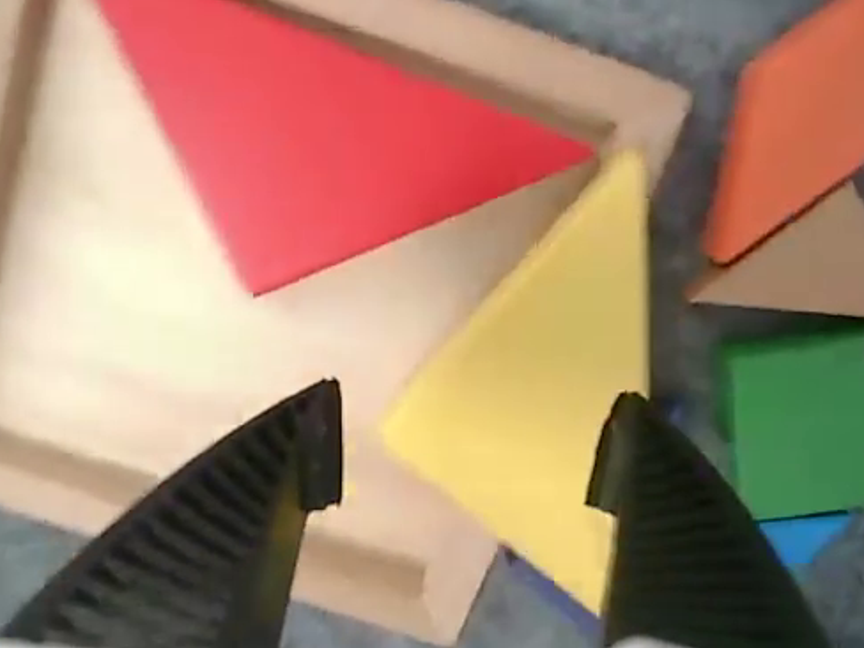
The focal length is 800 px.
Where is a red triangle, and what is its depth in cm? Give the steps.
Pixel: (314, 124)
Opposite edges: (233, 270), (332, 36)
Size in the image = √((332 - 233)² + (270 - 36)²) = 254 px
Real size ≈ 4.6 cm
Depth = focal length · real size / size in the image = 800 · 4.6 / 254 = 14.5 cm
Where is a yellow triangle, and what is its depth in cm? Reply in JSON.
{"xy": [535, 372], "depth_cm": 14.3}
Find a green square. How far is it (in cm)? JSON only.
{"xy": [818, 416], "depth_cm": 15.4}
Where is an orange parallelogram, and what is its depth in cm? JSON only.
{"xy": [827, 107], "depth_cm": 14.0}
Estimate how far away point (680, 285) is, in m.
0.157
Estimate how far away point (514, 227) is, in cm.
15.4
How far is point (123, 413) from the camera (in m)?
0.169
